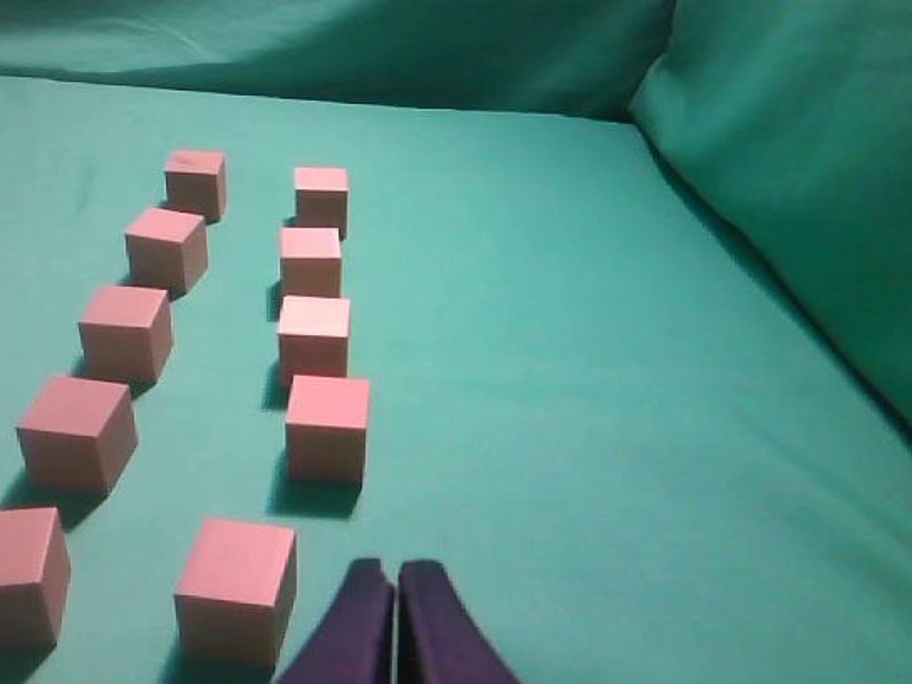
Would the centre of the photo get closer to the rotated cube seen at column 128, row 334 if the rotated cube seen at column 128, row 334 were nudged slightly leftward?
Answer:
no
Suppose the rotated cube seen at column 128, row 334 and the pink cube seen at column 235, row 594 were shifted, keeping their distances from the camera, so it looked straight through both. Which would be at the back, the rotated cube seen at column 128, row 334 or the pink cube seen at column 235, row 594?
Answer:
the rotated cube
